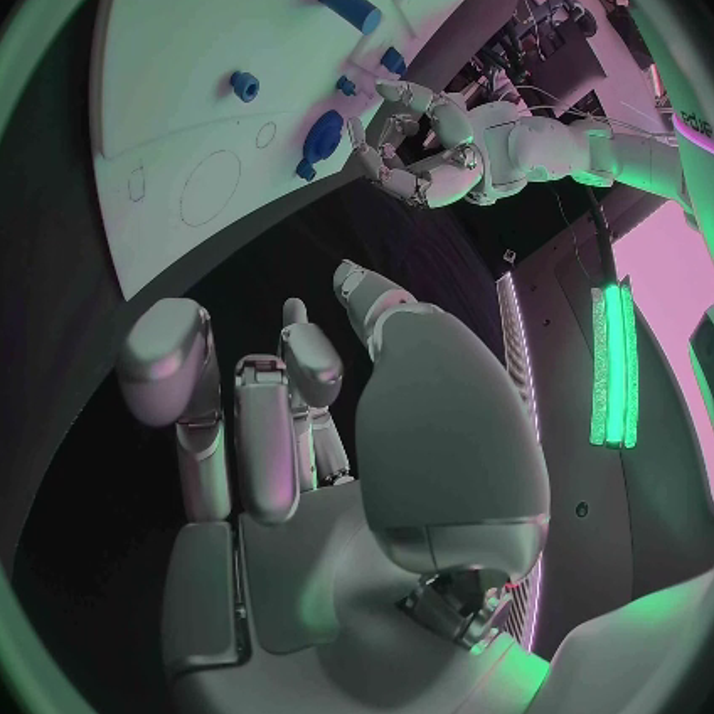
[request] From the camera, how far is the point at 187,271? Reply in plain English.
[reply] Measured from the camera, the point at 187,271 is 213 millimeters away.
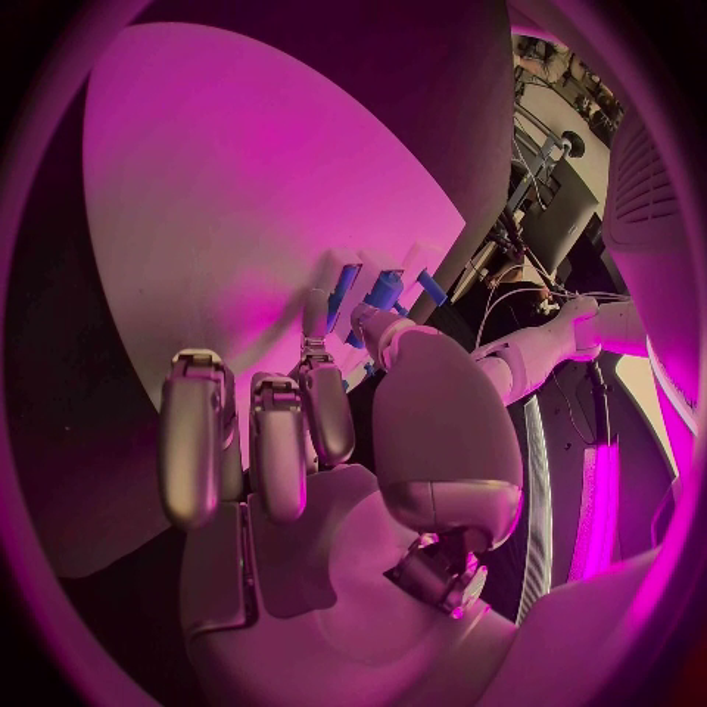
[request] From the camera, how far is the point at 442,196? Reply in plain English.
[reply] Measured from the camera, the point at 442,196 is 164 millimeters away.
